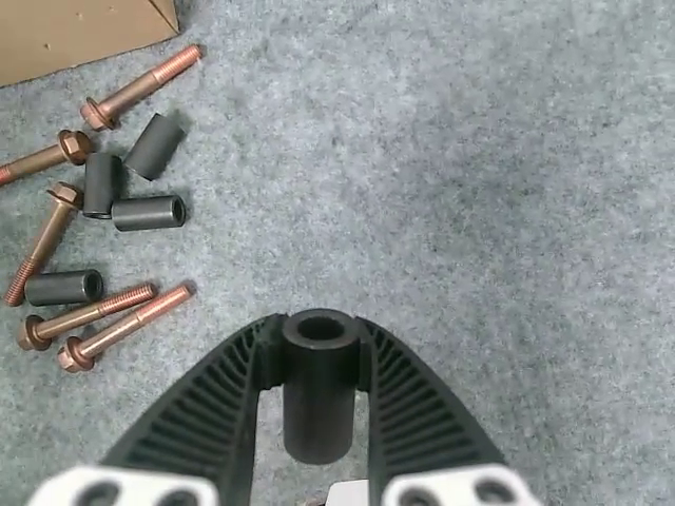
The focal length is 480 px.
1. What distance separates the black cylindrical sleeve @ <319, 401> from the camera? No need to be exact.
roughly 0.12 metres
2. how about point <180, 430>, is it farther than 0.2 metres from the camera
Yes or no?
no
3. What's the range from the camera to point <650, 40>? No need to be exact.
roughly 0.25 metres
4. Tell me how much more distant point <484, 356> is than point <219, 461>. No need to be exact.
roughly 0.16 metres
